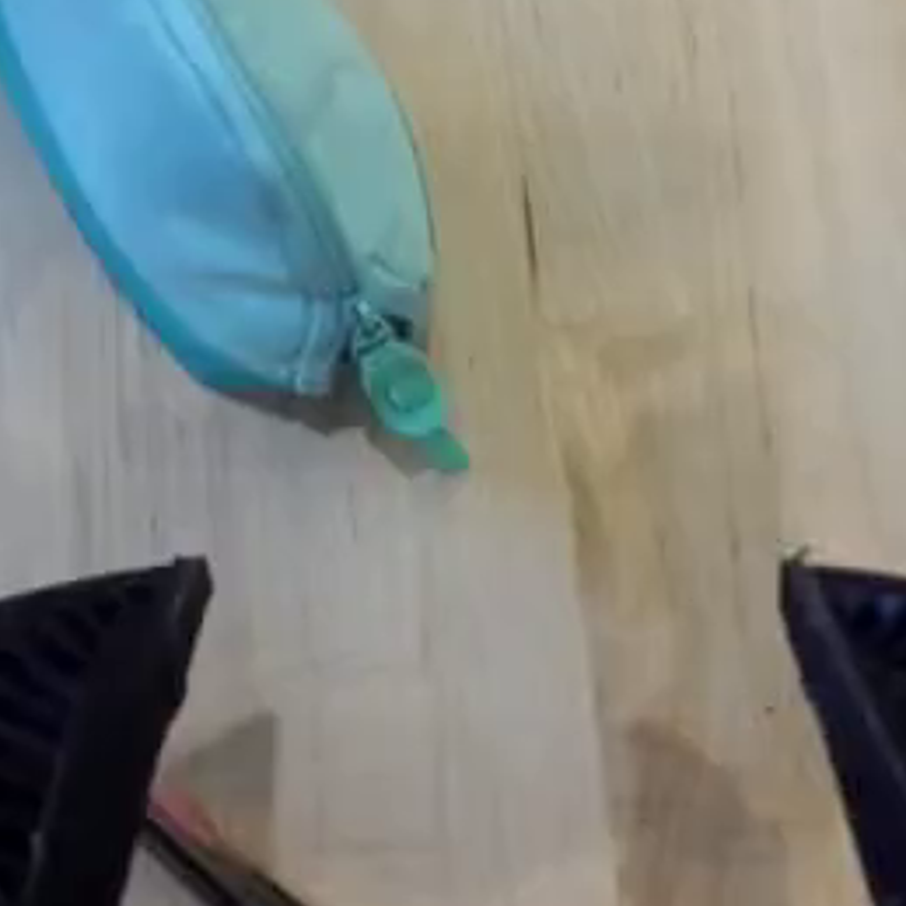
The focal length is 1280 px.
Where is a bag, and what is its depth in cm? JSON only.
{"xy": [201, 92], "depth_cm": 28.1}
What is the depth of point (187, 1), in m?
0.28
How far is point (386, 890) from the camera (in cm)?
33.6
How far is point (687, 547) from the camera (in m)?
0.37
